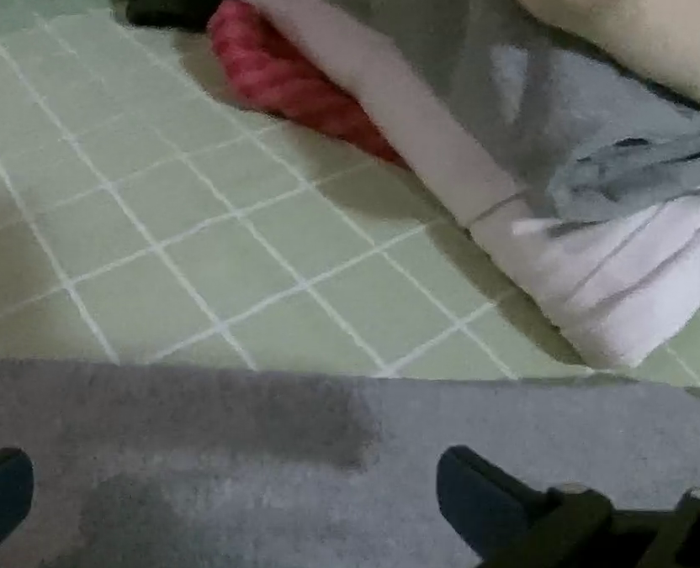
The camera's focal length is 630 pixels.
### Find the distance between the green grid-patterned sheet seen at x=76, y=185 and the camera.
about 253 mm

### Is it pixel x=183, y=237 or pixel x=569, y=94 that's closer to the camera?
pixel x=569, y=94

### For pixel x=684, y=145 and pixel x=472, y=554, how much farther from the camera is the first?
about 43 mm

### Relative to the camera, is pixel x=513, y=524 farther off than pixel x=383, y=272? (Y/N)
N

